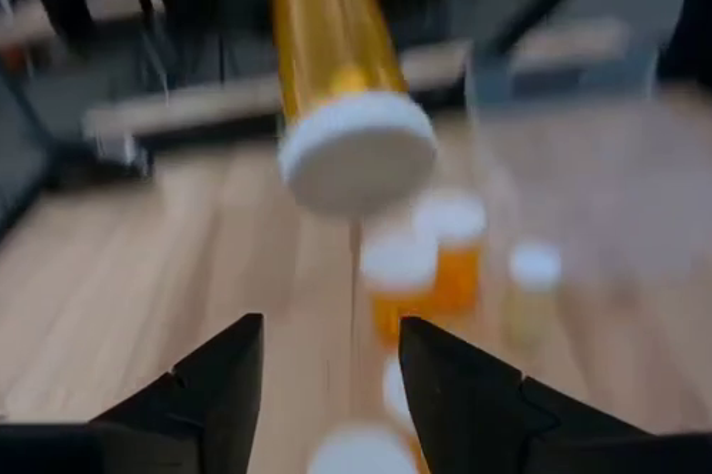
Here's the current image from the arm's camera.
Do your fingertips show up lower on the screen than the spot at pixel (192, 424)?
No.
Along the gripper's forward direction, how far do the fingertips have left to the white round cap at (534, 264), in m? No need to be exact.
0.14 m.
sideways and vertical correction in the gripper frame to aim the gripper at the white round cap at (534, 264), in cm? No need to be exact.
12 cm right, then 3 cm down.
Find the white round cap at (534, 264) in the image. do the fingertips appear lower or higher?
Lower.
